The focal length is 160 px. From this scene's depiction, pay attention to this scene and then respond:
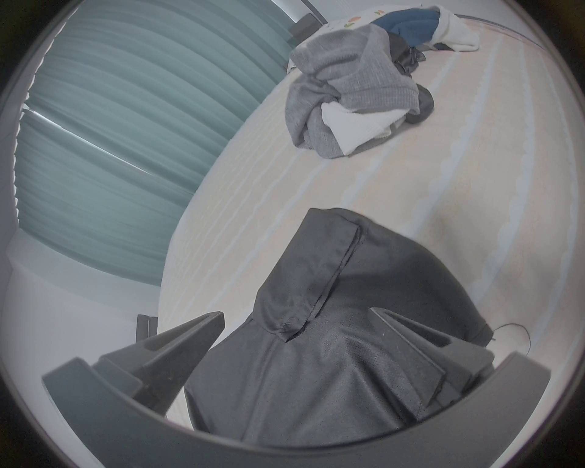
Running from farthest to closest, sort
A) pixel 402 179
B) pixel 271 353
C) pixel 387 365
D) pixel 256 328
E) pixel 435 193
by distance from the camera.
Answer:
pixel 256 328 → pixel 271 353 → pixel 402 179 → pixel 435 193 → pixel 387 365

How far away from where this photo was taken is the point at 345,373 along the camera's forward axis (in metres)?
0.100

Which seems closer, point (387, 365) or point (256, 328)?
point (387, 365)

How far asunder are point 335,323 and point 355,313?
2.0cm

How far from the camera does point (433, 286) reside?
86 millimetres

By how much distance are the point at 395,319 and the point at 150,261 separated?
2.342 meters

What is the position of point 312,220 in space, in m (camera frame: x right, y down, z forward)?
(0.023, -0.015, 0.170)

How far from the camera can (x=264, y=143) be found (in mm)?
412

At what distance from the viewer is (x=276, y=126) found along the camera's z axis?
0.404m

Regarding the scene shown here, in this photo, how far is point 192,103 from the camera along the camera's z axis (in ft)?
2.704

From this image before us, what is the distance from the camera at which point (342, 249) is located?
13.8cm

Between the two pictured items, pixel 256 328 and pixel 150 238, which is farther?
pixel 150 238

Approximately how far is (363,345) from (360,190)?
15.0 centimetres

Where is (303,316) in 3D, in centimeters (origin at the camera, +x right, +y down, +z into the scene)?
(1.0, 7.7, 13.7)

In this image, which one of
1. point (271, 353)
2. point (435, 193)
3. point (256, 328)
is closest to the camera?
point (435, 193)

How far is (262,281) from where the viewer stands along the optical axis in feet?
0.700

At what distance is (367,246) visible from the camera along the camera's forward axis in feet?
0.429

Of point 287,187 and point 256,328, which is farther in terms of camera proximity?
point 287,187

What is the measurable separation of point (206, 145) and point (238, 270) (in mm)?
1275

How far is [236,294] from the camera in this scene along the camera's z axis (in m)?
0.244

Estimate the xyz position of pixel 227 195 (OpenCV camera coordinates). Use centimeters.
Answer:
(-19.6, -11.8, 45.2)

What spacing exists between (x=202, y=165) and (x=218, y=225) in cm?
109.9

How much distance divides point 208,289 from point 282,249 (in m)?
0.234
